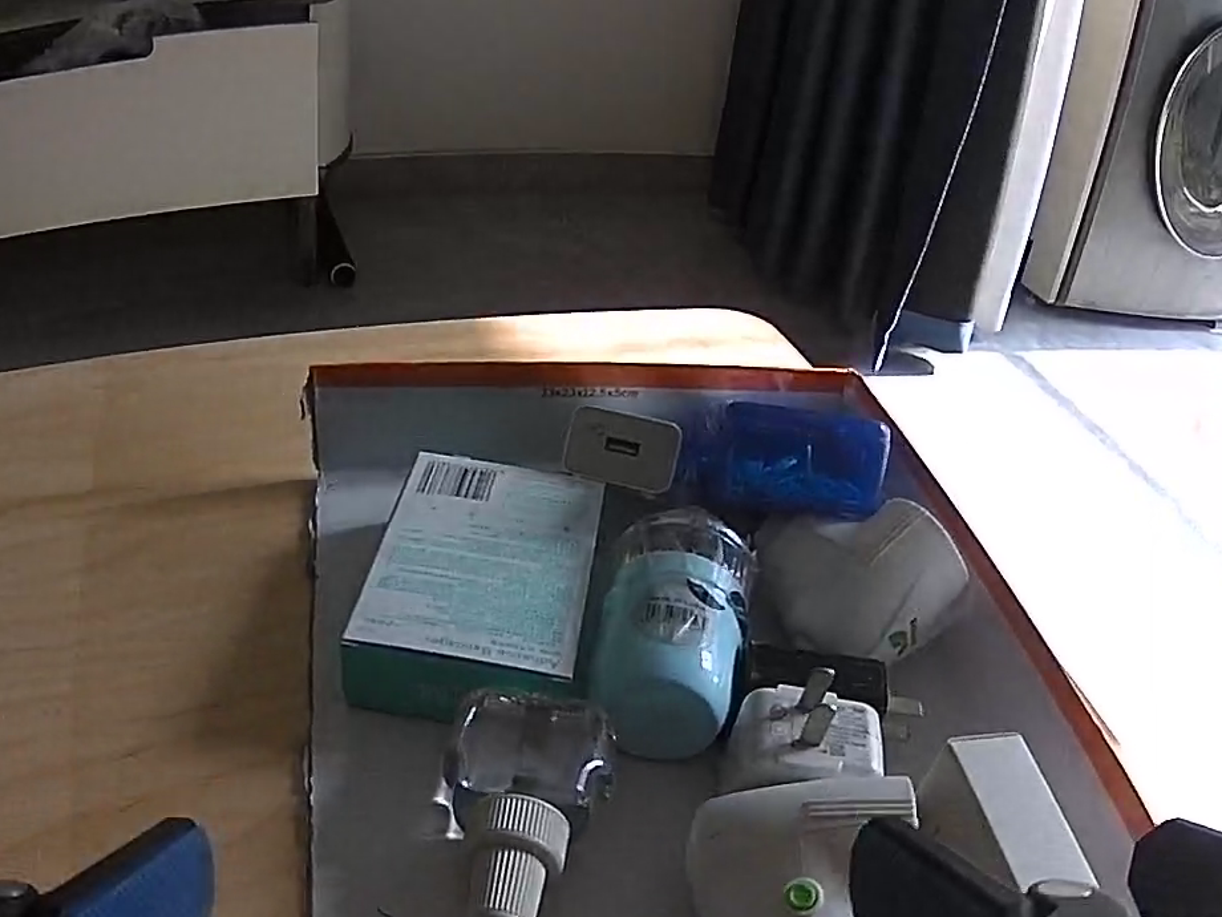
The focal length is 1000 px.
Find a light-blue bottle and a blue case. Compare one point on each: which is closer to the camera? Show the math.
Light-blue bottle: at (674, 642), depth ≈ 28.1 cm
Blue case: at (790, 455), depth ≈ 32.9 cm
Depths: 28.1 < 32.9
Answer: light-blue bottle
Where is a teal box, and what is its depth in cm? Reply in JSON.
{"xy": [469, 585], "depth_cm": 30.7}
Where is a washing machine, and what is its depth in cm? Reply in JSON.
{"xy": [1216, 132], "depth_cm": 133.8}
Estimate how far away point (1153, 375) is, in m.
1.49
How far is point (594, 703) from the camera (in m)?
0.29
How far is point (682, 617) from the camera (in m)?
0.29
